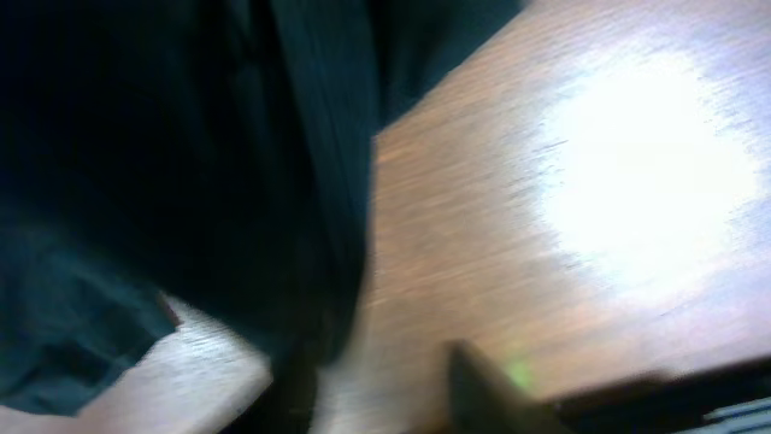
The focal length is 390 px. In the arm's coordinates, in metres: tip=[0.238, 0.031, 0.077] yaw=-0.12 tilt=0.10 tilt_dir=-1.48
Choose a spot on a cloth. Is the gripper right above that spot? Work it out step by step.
Cloth: pixel (196, 110)
Where the gripper would land: (378, 193)
Error right in the image ≈ -0.069 m
Error up in the image ≈ 0.038 m
Image right, in the arm's axes = (cos(yaw), sin(yaw)) = (cos(-0.12), sin(-0.12)) = (0.993, -0.120)
Image up, in the arm's axes = (-sin(yaw), cos(yaw)) = (0.120, 0.993)
Move = error right × image right + error up × image up = -0.069 × (0.993, -0.120) + 0.038 × (0.120, 0.993) = (-0.064, 0.046) m
New position = tip + move = (0.238, 0.031) + (-0.064, 0.046) = (0.174, 0.077) m
Length of the move = √((-0.064)² + 0.046²) = 0.079 m
Lined up (within 0.02 m)? 0.079 ≥ 0.02, so no
